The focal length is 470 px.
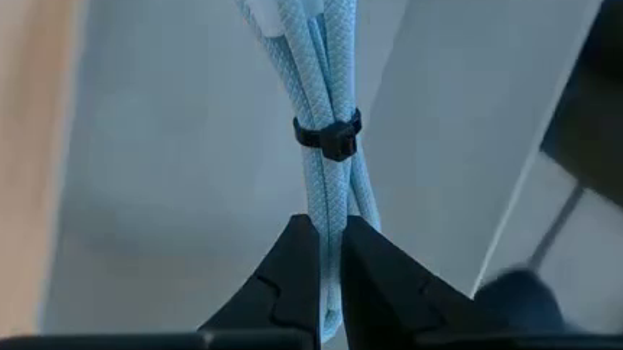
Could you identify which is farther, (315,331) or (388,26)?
(388,26)

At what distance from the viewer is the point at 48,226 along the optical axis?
0.576 feet

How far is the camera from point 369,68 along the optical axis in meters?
0.21

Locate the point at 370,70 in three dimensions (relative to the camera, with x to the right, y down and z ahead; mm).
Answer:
(27, -48, 215)

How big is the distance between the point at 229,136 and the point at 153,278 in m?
0.07

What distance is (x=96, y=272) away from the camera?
0.19 metres

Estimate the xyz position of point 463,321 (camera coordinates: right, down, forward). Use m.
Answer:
(0.020, 0.019, 0.063)

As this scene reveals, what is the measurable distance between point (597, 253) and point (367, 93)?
2.14m

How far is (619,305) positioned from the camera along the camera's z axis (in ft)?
7.41

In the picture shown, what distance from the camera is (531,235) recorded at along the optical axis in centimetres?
174.6

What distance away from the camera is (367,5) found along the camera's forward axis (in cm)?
20.1

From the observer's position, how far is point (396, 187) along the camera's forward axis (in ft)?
0.72

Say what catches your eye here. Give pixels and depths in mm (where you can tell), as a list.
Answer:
- pale grey tray (164, 177): 190 mm
- light blue cable (314, 47)

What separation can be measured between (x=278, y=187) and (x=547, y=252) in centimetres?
186.7

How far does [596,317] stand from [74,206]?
99.72 inches

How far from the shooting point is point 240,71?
0.19m

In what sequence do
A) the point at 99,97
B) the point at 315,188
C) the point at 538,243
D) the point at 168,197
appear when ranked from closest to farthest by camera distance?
1. the point at 315,188
2. the point at 99,97
3. the point at 168,197
4. the point at 538,243

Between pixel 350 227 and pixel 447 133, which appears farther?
pixel 447 133
